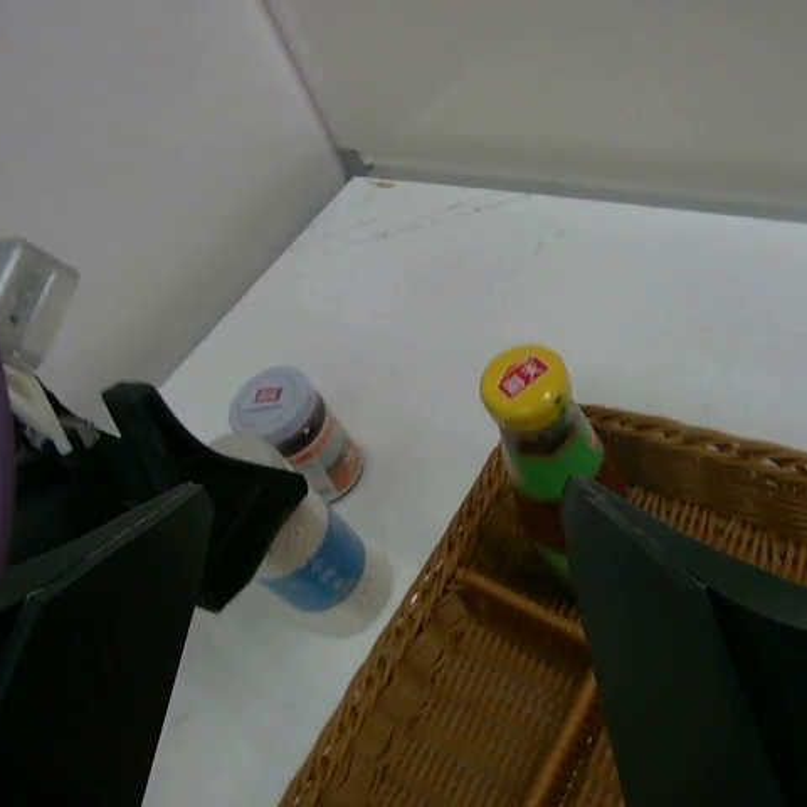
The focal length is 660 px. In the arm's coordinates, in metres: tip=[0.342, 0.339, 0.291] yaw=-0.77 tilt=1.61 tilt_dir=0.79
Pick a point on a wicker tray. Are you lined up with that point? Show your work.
Wicker tray: at (473, 706)
Where the gripper would land if it went straight down: (564, 744)
Error right in the picture: about -0.054 m
Error up in the picture: about 0.038 m
Picture right, in the arm's axes = (cos(yaw), sin(yaw)) = (cos(-0.77), sin(-0.77)) = (0.718, -0.696)
Picture up, in the arm's axes = (-sin(yaw), cos(yaw)) = (0.696, 0.718)
Move = error right * picture right + error up * picture up = -0.054 * (0.718, -0.696) + 0.038 * (0.696, 0.718) = (-0.012, 0.065) m
New position = tip + move = (0.342, 0.339) + (-0.012, 0.065) = (0.330, 0.404) m
Distance to move = sqrt((-0.012)^2 + 0.065^2) = 0.066 m
Lined up (within 0.02 m)? 0.066 >= 0.02, so no
